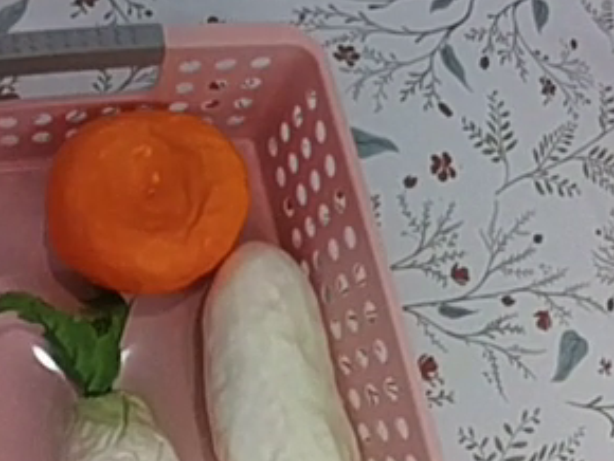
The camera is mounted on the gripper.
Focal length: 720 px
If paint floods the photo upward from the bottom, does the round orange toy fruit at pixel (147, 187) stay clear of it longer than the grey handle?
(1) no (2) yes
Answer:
1
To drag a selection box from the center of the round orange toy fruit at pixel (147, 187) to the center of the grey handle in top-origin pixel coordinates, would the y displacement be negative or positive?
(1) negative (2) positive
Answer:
1
